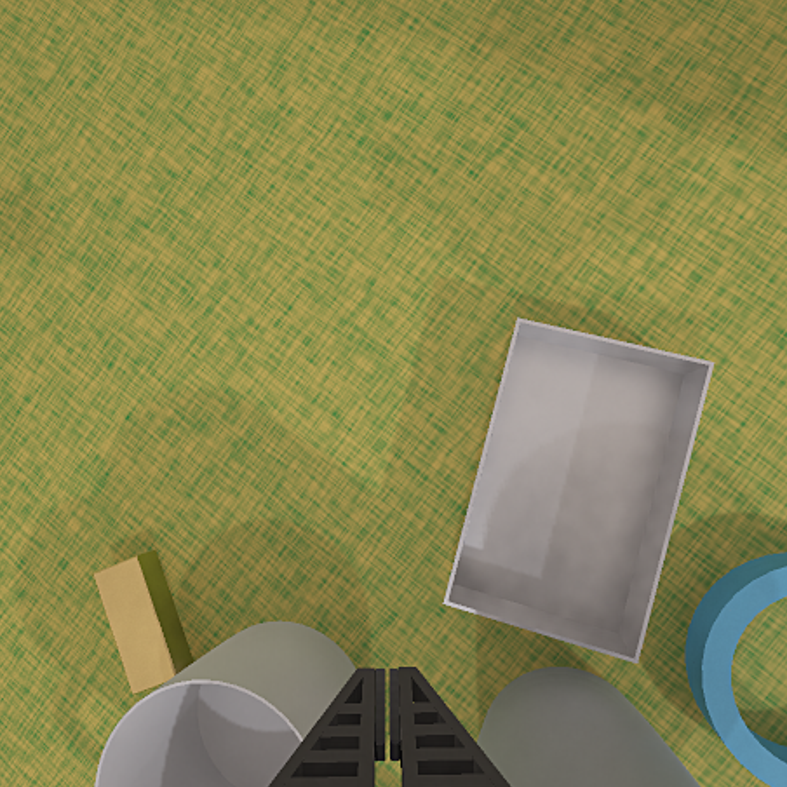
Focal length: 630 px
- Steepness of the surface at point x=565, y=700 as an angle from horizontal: 85 degrees
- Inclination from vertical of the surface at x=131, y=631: 90 degrees
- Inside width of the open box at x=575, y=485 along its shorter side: 80mm
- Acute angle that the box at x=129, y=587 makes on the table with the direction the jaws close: 69 degrees
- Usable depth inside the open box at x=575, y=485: 35mm
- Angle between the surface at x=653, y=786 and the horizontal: 88 degrees
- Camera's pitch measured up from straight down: 10 degrees
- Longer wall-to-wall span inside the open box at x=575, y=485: 126mm
